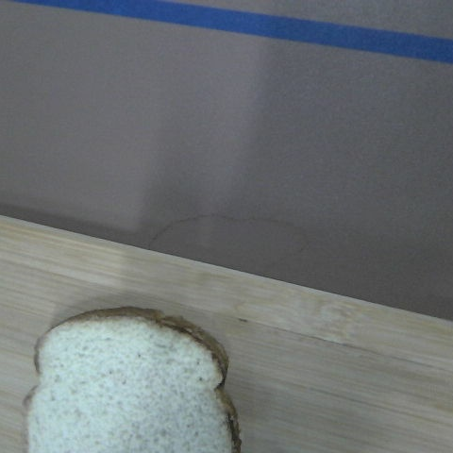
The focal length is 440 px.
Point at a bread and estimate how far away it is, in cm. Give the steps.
Position in the image: (131, 377)
Edges: (39, 380), (224, 380)
Size in pixels = 224 - 39 = 185 px
Real size ≈ 8.7 cm
Depth = focal length × real size / size in pixels = 440 × 8.7 / 185 = 20.7 cm
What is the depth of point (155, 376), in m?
0.195
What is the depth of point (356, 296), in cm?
20.5
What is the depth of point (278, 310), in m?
0.198
